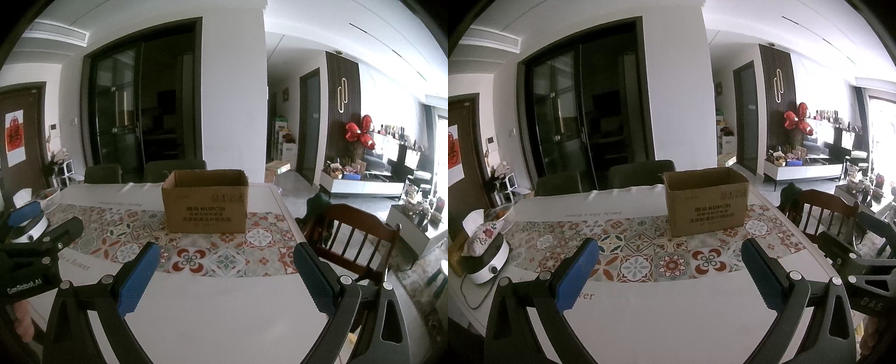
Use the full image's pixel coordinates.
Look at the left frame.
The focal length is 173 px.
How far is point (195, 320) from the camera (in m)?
0.250
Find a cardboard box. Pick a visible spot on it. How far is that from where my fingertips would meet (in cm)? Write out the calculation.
Where the fingertips would meet: pixel (228, 240), depth ≈ 12.9 cm
Cardboard box: pixel (205, 206), depth ≈ 45.4 cm
Ahead = object depth - fingertip depth = 45.4 - 12.9 = 32.5 cm
Right of the fingertips ≈ -5.7 cm
Down from the fingertips ≈ -0.2 cm
Total distance = √(ahead² + right² + down²) = √(32.5² + (-5.7)² + (-0.2)²) = 33.0 cm
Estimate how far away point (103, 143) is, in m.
1.654
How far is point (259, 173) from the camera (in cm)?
167.4
